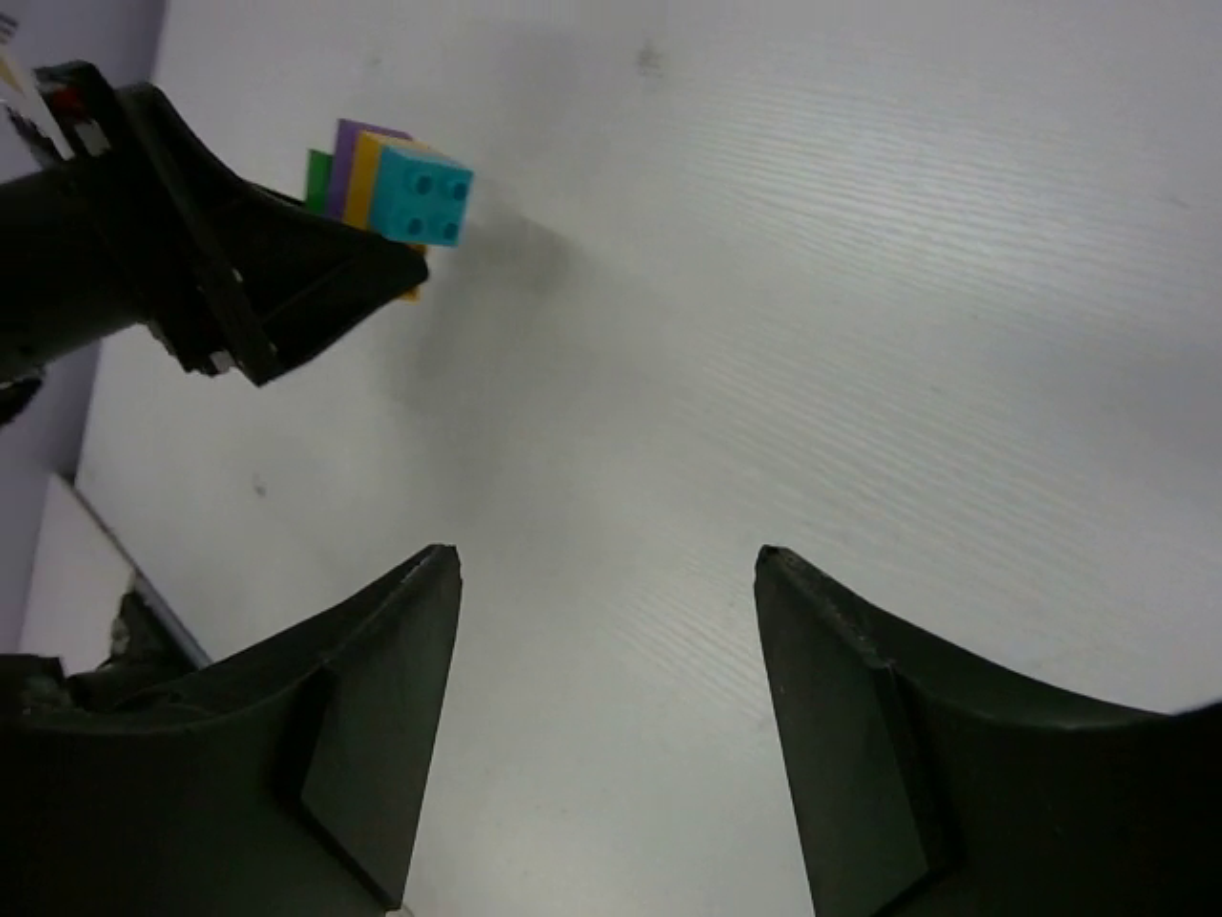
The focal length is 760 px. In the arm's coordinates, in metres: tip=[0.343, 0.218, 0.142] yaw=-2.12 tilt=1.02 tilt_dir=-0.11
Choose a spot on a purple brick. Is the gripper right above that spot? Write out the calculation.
Purple brick: pixel (346, 128)
Where the gripper would land: (841, 523)
Error right in the image ≈ -0.172 m
Error up in the image ≈ 0.158 m
Image right, in the arm's axes = (cos(yaw), sin(yaw)) = (cos(-2.12), sin(-2.12)) = (-0.522, -0.853)
Image up, in the arm's axes = (-sin(yaw), cos(yaw)) = (0.853, -0.522)
Move = error right × image right + error up × image up = -0.172 × (-0.522, -0.853) + 0.158 × (0.853, -0.522) = (0.225, 0.064) m
Goal = tip + move = (0.343, 0.218) + (0.225, 0.064) = (0.568, 0.282) m
Distance to move = √(0.225² + 0.064²) = 0.234 m
Lined up (within 0.02 m)? 0.234 ≥ 0.02, so no
